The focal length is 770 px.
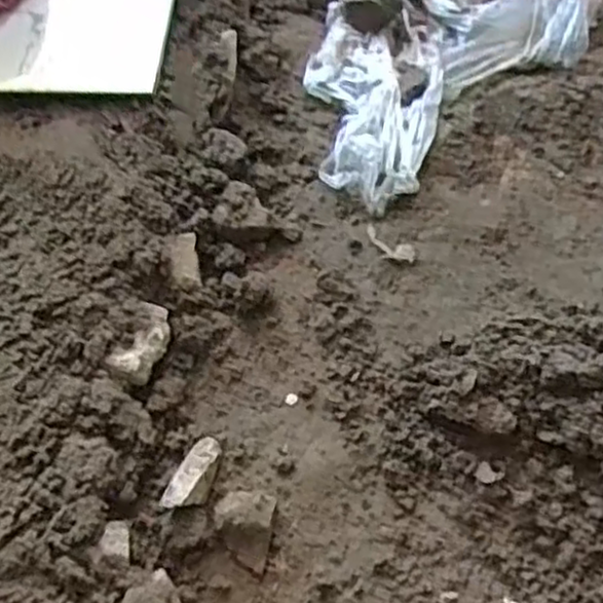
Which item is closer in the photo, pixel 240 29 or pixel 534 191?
pixel 534 191

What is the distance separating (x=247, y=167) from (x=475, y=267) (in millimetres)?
230

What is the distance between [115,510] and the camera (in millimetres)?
588

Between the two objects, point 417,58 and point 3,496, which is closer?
point 3,496

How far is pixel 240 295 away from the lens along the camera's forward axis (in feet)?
2.18

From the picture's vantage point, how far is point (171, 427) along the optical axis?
0.63m

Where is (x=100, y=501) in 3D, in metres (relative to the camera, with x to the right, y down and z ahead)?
(-0.151, 0.149, 0.571)

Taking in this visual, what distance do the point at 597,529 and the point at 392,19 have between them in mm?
518

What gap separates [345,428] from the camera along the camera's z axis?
2.061ft

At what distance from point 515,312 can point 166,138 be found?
1.128ft

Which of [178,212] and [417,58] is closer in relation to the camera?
[178,212]

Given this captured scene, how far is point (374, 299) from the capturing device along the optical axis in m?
0.68

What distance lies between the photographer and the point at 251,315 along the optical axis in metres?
0.67

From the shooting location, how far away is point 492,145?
2.369 ft

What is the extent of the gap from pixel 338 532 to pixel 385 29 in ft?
1.62

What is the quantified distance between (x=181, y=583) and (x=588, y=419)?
331 millimetres

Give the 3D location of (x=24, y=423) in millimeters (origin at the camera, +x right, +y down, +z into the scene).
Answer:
(-214, 94, 588)

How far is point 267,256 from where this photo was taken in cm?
69.7

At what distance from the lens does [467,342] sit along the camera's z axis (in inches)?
25.64

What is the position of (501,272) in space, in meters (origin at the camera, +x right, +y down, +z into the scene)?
(0.173, -0.025, 0.675)

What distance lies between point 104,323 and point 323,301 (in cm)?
18.9

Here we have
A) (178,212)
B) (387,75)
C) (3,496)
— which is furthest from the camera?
(387,75)

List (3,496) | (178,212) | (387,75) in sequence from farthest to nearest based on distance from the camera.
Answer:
(387,75) > (178,212) > (3,496)
